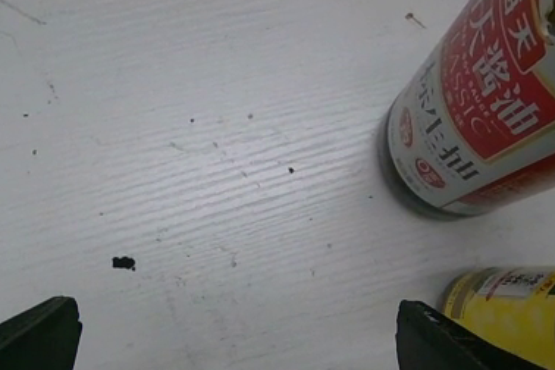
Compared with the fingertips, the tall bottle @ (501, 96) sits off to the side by 0.066 meters right.
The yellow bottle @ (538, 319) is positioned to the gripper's right.
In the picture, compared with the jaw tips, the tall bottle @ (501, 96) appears higher.
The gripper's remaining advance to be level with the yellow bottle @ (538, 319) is 0.009 meters.
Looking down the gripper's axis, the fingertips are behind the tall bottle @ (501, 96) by 0.037 meters.
